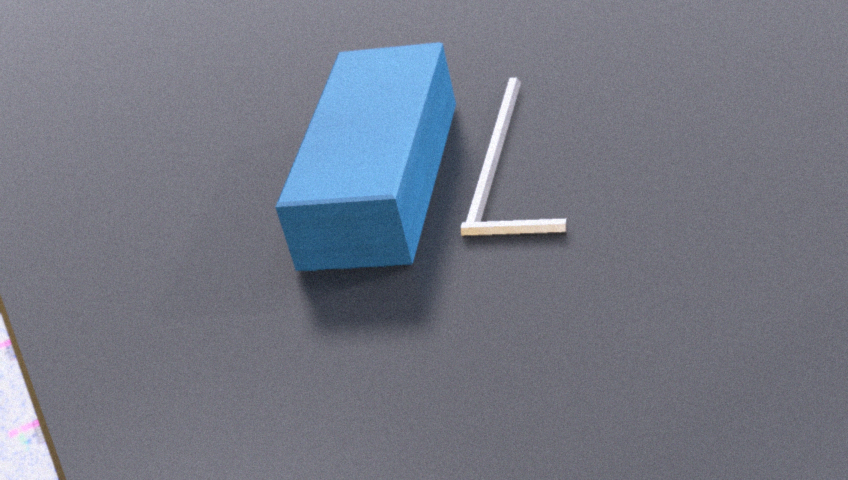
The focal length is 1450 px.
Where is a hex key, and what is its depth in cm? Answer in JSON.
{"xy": [486, 180], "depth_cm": 41.9}
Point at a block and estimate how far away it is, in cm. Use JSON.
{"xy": [369, 160], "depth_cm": 40.2}
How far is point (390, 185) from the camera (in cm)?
39.0
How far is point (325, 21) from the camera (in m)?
0.529
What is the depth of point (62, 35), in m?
0.565
